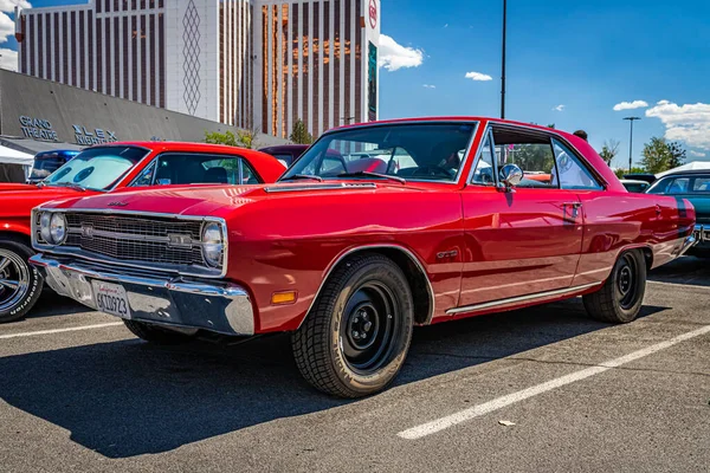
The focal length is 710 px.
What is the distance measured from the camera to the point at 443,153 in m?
4.64

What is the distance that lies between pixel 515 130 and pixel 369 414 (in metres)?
2.59

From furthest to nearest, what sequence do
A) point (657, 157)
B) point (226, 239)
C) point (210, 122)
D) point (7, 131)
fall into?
point (657, 157) > point (210, 122) > point (7, 131) > point (226, 239)

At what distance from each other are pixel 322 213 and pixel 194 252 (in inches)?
25.4

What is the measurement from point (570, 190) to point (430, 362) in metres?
1.76

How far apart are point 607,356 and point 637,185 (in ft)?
36.7

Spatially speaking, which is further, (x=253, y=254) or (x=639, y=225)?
(x=639, y=225)

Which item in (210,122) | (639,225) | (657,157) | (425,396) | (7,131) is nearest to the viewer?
(425,396)

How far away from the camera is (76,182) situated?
654 centimetres

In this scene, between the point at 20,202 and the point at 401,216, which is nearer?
the point at 401,216

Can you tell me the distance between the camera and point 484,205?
4371 mm

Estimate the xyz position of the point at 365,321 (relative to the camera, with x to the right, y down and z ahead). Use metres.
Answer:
(0.05, 0.46, 3.83)

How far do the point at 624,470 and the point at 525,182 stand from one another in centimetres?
249

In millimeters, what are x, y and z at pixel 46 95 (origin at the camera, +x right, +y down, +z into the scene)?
(-12354, -5667, 28297)

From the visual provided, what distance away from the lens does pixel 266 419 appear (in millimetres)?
3430

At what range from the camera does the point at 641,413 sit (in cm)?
358

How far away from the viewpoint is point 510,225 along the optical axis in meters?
4.51

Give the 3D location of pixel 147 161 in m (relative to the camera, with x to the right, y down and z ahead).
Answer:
(-1.90, -0.69, 6.47)

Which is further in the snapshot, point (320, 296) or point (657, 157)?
point (657, 157)

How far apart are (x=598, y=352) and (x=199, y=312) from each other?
2965 millimetres

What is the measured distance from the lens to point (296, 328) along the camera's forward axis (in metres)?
3.44

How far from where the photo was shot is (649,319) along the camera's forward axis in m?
6.25

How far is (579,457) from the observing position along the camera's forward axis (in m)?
2.99
